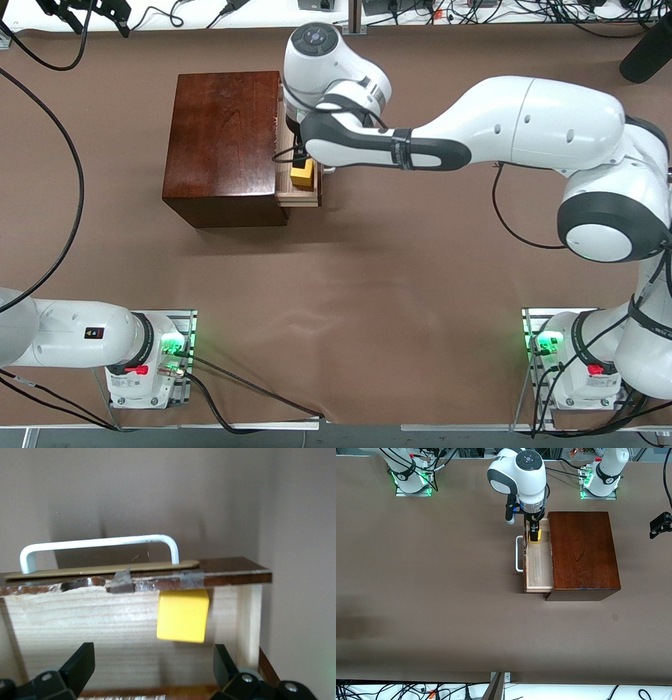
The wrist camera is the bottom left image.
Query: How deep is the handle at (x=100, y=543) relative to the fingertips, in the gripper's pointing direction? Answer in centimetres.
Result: 5.1 centimetres.
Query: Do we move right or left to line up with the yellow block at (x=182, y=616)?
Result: Right.
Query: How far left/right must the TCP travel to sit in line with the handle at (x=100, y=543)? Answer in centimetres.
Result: 5.8 centimetres left.
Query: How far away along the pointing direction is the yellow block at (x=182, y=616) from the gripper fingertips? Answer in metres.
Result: 0.037 metres.
